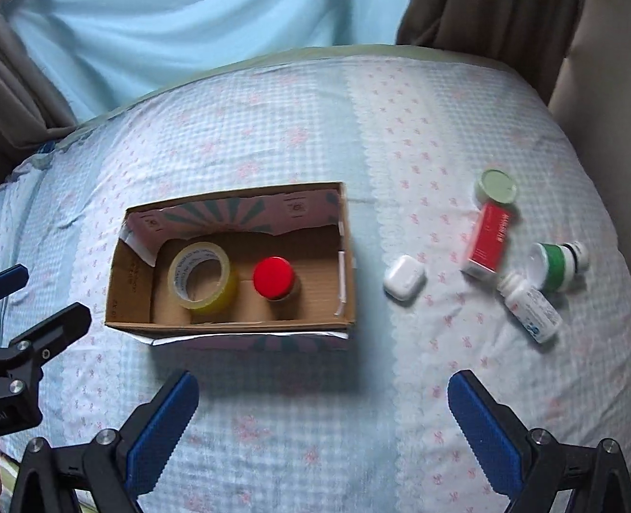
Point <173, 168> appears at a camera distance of 20 inches.
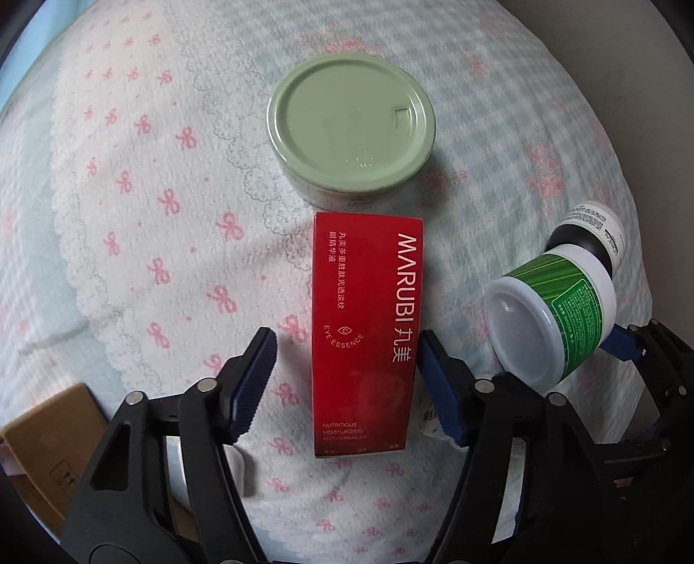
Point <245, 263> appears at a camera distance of 5 inches.
